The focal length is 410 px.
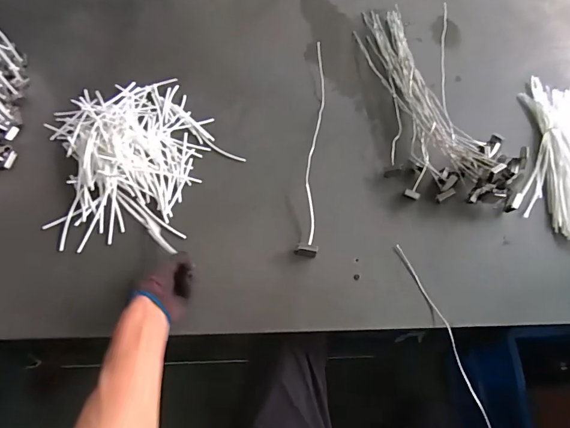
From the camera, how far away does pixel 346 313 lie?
64.5 cm

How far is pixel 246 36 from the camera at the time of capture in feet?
3.329

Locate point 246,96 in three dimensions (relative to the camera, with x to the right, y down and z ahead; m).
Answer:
(-0.085, -0.258, 0.897)

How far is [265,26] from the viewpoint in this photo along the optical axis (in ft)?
3.416

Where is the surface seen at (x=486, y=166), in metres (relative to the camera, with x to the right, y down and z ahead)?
(0.374, -0.087, 0.755)

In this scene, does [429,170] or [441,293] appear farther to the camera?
[429,170]

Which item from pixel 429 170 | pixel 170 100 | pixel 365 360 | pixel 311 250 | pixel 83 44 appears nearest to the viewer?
pixel 311 250

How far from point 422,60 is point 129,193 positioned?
0.758 m

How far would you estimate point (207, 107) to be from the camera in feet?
2.851

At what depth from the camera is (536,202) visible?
79.3 centimetres

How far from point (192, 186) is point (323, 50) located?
0.480 m

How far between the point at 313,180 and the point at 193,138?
25.8 cm

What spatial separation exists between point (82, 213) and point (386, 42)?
79.2 centimetres

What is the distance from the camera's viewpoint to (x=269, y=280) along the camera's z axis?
0.659 m

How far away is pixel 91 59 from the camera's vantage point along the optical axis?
962mm

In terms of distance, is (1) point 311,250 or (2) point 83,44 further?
(2) point 83,44

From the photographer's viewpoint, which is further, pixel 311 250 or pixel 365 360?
pixel 365 360

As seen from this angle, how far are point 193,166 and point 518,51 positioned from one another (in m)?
0.928

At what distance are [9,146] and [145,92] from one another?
274 mm

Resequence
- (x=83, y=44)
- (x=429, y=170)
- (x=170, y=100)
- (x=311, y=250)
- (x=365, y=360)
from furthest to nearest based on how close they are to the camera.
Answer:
(x=365, y=360) → (x=83, y=44) → (x=170, y=100) → (x=429, y=170) → (x=311, y=250)

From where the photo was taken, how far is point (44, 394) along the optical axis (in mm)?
1217

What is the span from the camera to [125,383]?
0.456m

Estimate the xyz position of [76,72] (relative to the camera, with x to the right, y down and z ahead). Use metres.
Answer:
(-0.482, -0.327, 0.942)
